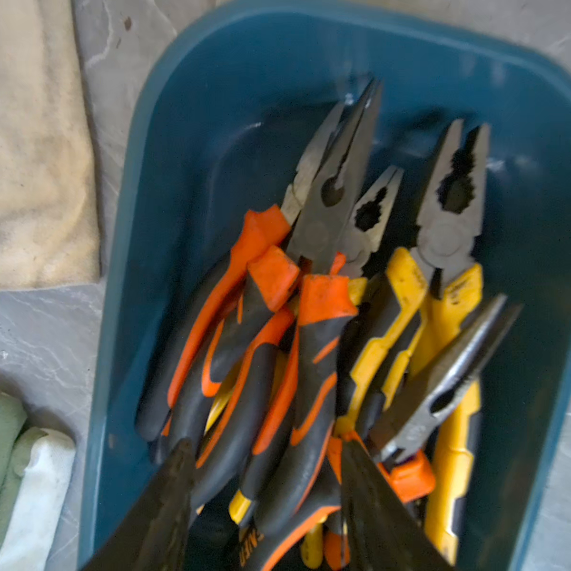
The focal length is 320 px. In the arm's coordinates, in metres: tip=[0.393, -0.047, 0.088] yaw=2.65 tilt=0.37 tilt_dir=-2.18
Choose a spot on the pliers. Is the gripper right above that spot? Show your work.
Pliers: pixel (319, 346)
Spot straight below the gripper: (260, 407)
Error right in the picture ~ 0.022 m
Error up in the picture ~ 0.025 m
Picture right, in the arm's axes = (cos(yaw), sin(yaw)) = (cos(2.65), sin(2.65)) = (-0.882, 0.472)
Picture up, in the arm's axes = (-sin(yaw), cos(yaw)) = (-0.472, -0.882)
Move = error right * picture right + error up * picture up = 0.022 * (-0.882, 0.472) + 0.025 * (-0.472, -0.882) = (-0.031, -0.012) m
Goal = tip + move = (0.393, -0.047) + (-0.031, -0.012) = (0.362, -0.059) m
Distance to move = sqrt((-0.031)**2 + (-0.012)**2) = 0.033 m
Lined up (within 0.02 m)? 0.033 >= 0.02, so no
